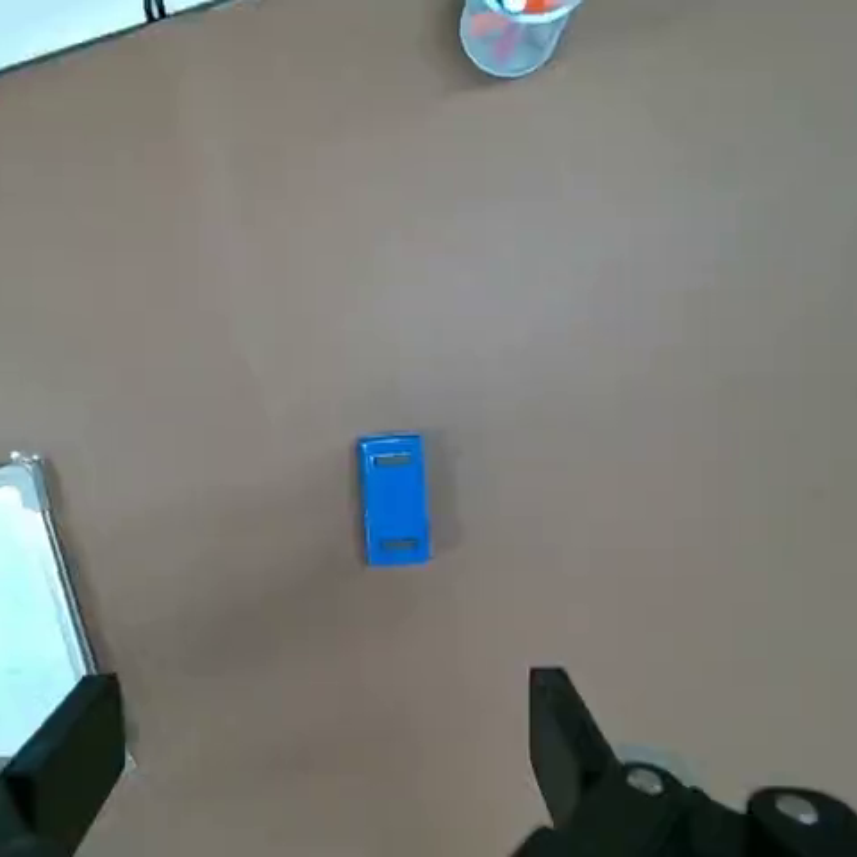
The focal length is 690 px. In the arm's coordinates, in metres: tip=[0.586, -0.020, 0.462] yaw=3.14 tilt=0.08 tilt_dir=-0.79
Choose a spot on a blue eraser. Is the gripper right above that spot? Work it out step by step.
Blue eraser: pixel (393, 482)
Spot straight below the gripper: (389, 466)
Offset right in the image ≈ 0.004 m
Offset up in the image ≈ -0.014 m
Image right, in the arm's axes = (cos(yaw), sin(yaw)) = (cos(3.14), sin(3.14)) = (-1.000, 0.002)
Image up, in the arm's axes = (-sin(yaw), cos(yaw)) = (-0.002, -1.000)
Move = offset right × image right + offset up × image up = 0.004 × (-1.000, 0.002) + (-0.014) × (-0.002, -1.000) = (-0.004, 0.014) m
Goal = tip + move = (0.586, -0.020) + (-0.004, 0.014) = (0.582, -0.006) m
Distance to move = √((-0.004)² + 0.014²) = 0.015 m
Lined up (within 0.02 m)? 0.015 < 0.02, so yes
